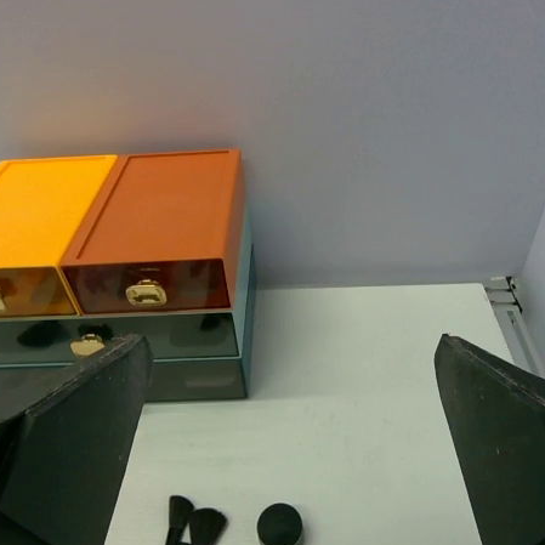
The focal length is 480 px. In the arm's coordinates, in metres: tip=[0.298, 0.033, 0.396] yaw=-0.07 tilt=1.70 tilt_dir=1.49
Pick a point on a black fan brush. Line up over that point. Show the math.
Black fan brush: pixel (205, 522)
Spot straight below the gripper: below the picture
Offset right in the picture ≈ -0.116 m
Offset up in the picture ≈ 0.102 m
Picture right, in the arm's axes = (cos(yaw), sin(yaw)) = (cos(-0.07), sin(-0.07)) = (0.998, -0.070)
Picture up, in the arm's axes = (-sin(yaw), cos(yaw)) = (0.070, 0.998)
Move = offset right × picture right + offset up × picture up = -0.116 × (0.998, -0.070) + 0.102 × (0.070, 0.998) = (-0.109, 0.110) m
Target = tip + move = (0.298, 0.033) + (-0.109, 0.110) = (0.189, 0.143) m
Distance to move = √((-0.109)² + 0.110²) = 0.155 m
Lined up before moving (within 0.02 m)? 0.155 ≥ 0.02, so no
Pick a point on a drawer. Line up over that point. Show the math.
Drawer: pixel (154, 249)
Spot straight below the gripper: below the picture
Offset right in the picture ≈ -0.150 m
Offset up in the picture ≈ 0.280 m
Picture right, in the arm's axes = (cos(yaw), sin(yaw)) = (cos(-0.07), sin(-0.07)) = (0.998, -0.070)
Picture up, in the arm's axes = (-sin(yaw), cos(yaw)) = (0.070, 0.998)
Move = offset right × picture right + offset up × picture up = -0.150 × (0.998, -0.070) + 0.280 × (0.070, 0.998) = (-0.130, 0.290) m
Target = tip + move = (0.298, 0.033) + (-0.130, 0.290) = (0.168, 0.323) m
Distance to move = √((-0.130)² + 0.290²) = 0.318 m
Lined up before moving (within 0.02 m)? 0.318 ≥ 0.02, so no
